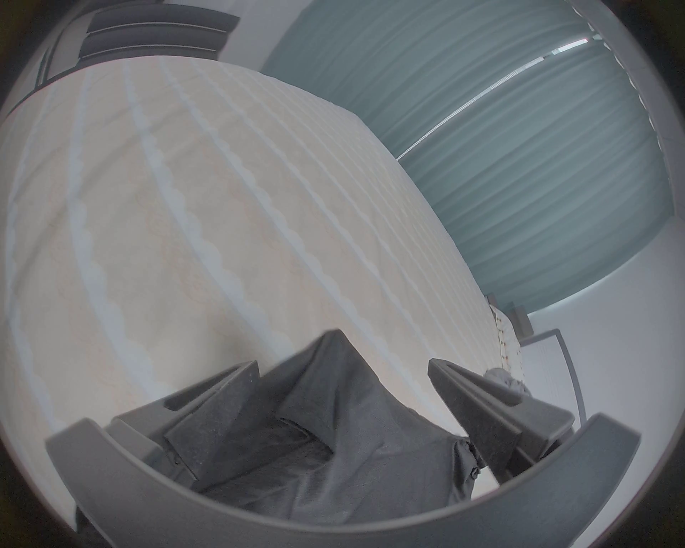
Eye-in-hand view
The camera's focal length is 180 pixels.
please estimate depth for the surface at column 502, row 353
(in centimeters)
Its depth is about 75.7cm.
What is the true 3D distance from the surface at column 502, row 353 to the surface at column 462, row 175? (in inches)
Just about 44.0in.
